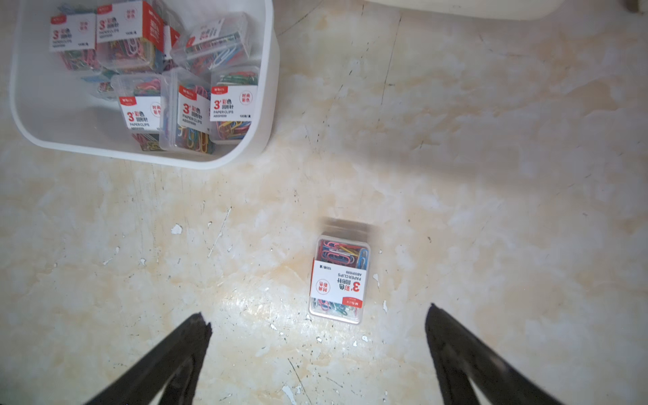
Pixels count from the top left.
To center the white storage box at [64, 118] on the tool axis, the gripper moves 270 mm to the left and 48 mm up.
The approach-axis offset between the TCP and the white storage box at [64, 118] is 183 mm.
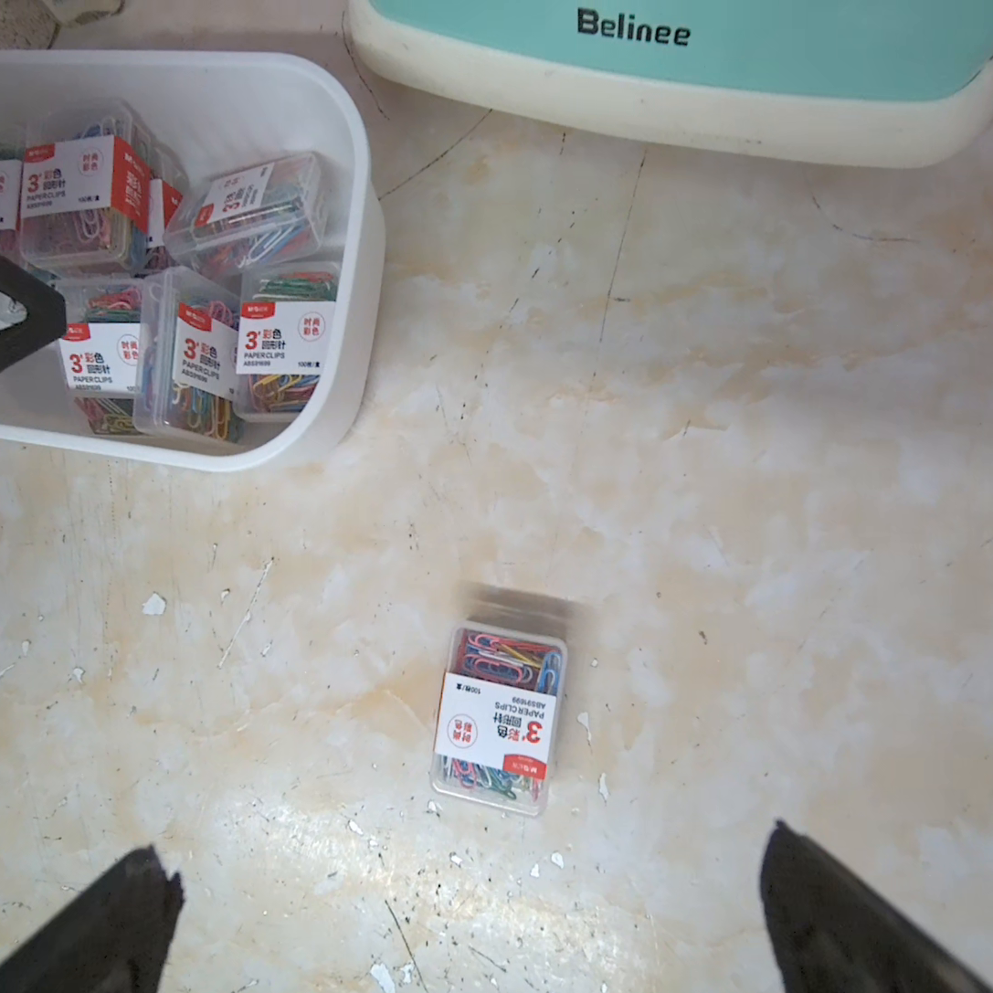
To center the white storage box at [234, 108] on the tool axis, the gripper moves 110 mm to the left and 123 mm up.
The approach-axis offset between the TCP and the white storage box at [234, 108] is 270 mm.
